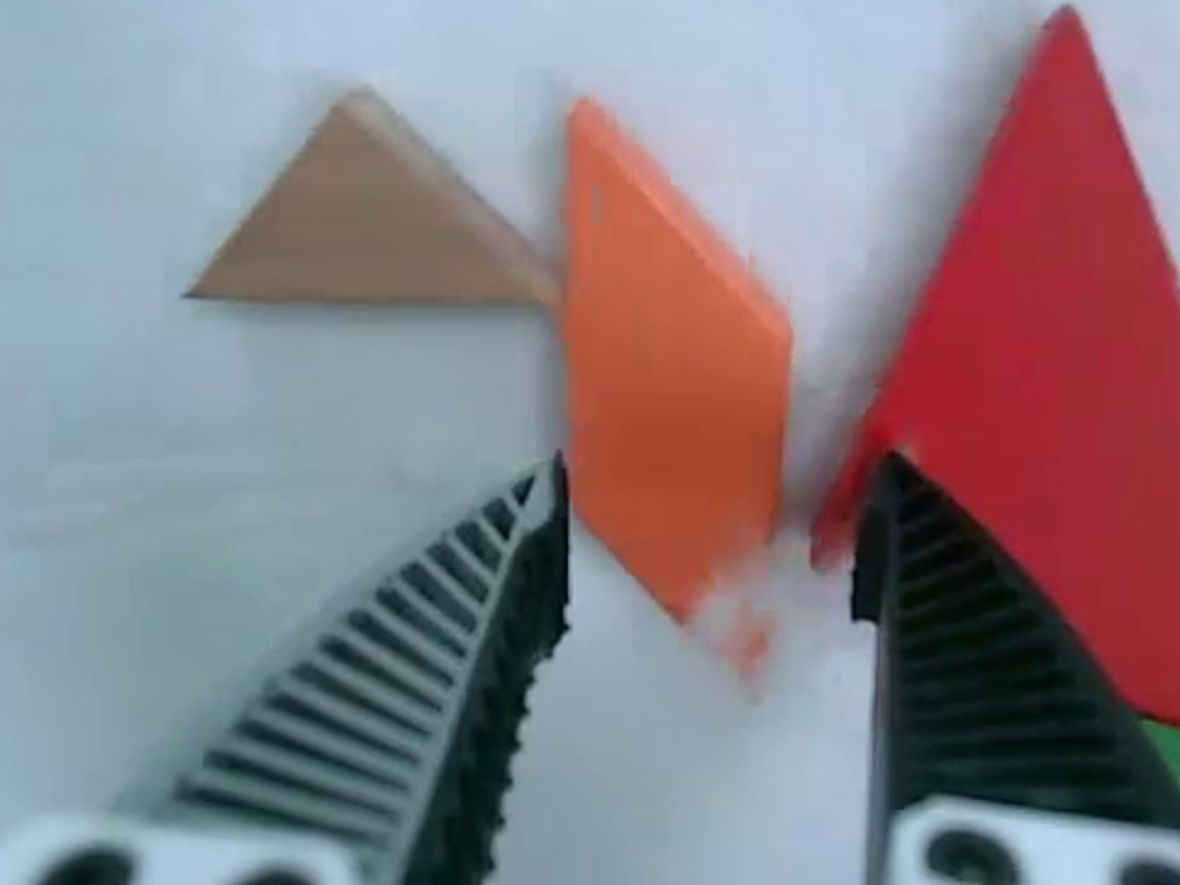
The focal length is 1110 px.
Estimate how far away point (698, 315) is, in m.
0.13
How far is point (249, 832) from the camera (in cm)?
8.0
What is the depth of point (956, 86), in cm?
12.5
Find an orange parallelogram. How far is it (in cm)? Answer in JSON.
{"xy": [671, 364], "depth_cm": 13.4}
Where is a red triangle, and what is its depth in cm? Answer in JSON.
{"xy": [1095, 425], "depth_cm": 12.8}
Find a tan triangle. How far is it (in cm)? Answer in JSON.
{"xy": [364, 220], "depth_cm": 13.9}
